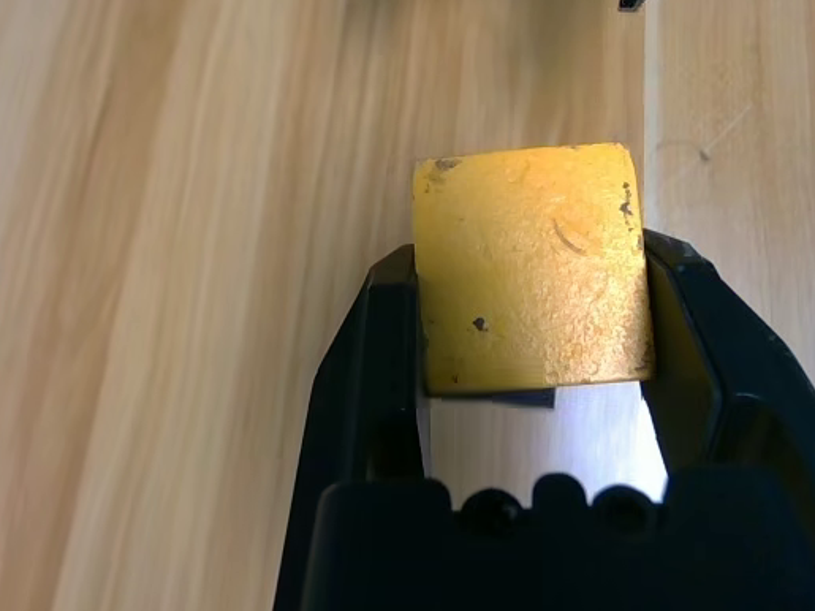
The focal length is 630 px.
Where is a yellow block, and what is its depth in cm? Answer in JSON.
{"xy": [527, 235], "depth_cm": 10.9}
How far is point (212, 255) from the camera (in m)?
0.267
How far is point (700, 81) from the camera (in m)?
0.267
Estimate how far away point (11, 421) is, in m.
0.255
